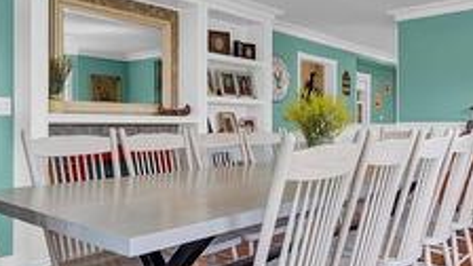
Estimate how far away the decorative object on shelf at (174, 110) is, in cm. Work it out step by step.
Opposite edges: (158, 112), (191, 109)
True span: about 31.0 cm
Apparent span = sqrt((191 - 158)^2 + (112 - 109)^2) = 33 px
Focal length: about 450 px
Distance from the camera = focal length * true span / apparent span = 450 * 31.0 / 33 = 422.7 cm
